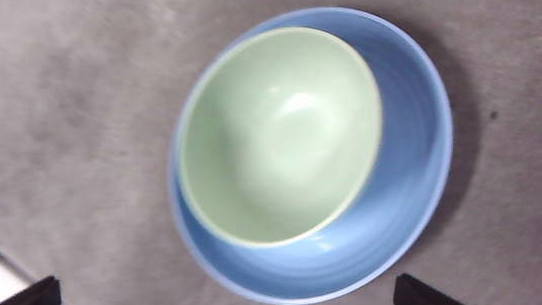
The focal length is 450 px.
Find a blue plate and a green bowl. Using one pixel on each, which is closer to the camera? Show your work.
Blue plate: pixel (323, 267), depth ≈ 29.8 cm
Green bowl: pixel (281, 133), depth ≈ 33.2 cm
Depths: 29.8 < 33.2
Answer: blue plate
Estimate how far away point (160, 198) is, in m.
0.391
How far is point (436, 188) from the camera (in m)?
0.253
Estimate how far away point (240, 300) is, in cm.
33.4
